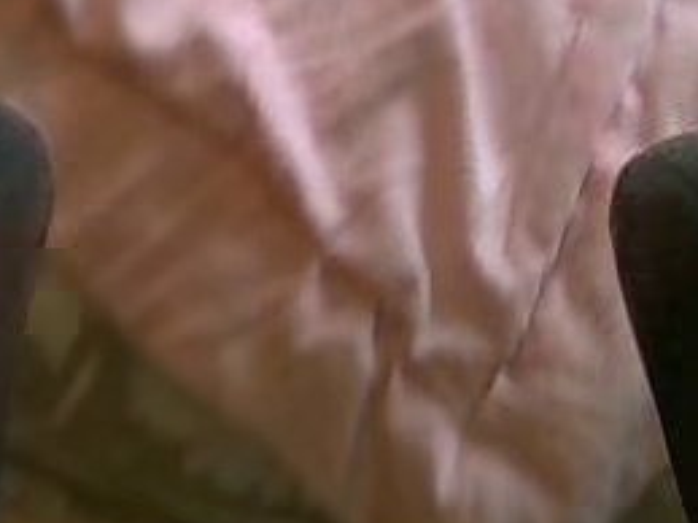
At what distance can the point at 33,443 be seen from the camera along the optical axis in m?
0.398

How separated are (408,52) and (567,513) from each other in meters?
0.130

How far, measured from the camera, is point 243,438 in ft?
1.035

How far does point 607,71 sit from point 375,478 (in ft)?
0.431

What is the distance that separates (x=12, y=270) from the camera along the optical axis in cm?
8.9

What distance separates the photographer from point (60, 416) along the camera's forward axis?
0.364 meters

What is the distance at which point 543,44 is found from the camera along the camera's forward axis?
316 mm

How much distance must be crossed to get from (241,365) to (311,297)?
0.027m

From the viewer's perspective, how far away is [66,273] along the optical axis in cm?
31.3

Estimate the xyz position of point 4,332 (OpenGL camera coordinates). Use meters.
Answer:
(-0.028, -0.006, -0.088)

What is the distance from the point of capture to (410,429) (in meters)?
0.297

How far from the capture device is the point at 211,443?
0.338m

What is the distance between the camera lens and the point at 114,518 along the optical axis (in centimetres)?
44.5

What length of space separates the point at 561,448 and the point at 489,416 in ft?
0.065

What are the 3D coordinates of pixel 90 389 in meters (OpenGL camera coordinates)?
(-0.082, -0.040, -0.343)

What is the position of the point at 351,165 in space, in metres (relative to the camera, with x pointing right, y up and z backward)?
(0.000, 0.026, -0.300)

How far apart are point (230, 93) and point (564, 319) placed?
0.353 feet

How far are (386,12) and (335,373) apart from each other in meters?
0.105
